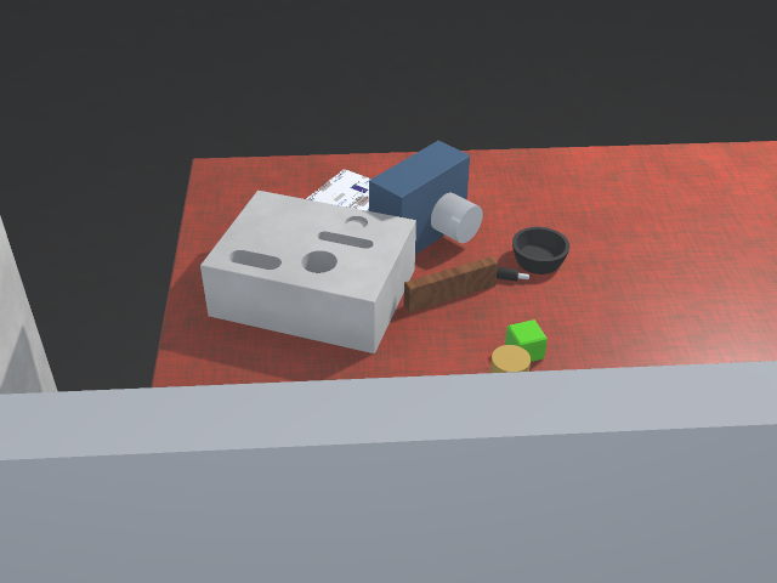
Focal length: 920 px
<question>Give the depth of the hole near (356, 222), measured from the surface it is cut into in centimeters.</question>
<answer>0.4</answer>
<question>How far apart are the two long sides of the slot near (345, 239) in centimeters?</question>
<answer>1.4</answer>
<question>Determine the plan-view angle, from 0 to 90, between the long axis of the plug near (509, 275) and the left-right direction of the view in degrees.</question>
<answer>13</answer>
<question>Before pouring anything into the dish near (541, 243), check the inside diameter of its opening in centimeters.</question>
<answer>4.9</answer>
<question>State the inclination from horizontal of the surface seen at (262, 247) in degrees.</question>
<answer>1</answer>
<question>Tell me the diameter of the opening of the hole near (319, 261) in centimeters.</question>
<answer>3.2</answer>
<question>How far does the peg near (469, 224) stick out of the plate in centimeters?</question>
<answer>3.4</answer>
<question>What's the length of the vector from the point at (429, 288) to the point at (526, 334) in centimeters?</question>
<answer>10.5</answer>
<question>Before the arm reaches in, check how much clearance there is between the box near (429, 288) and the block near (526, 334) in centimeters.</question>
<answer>7.6</answer>
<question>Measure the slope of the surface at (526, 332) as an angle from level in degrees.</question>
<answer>0</answer>
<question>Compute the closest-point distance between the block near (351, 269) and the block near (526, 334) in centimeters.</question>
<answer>10.8</answer>
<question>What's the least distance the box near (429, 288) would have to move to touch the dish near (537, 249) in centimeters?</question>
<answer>3.2</answer>
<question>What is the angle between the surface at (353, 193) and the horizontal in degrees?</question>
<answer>0</answer>
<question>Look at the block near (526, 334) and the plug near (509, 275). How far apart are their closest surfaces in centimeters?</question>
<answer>8.0</answer>
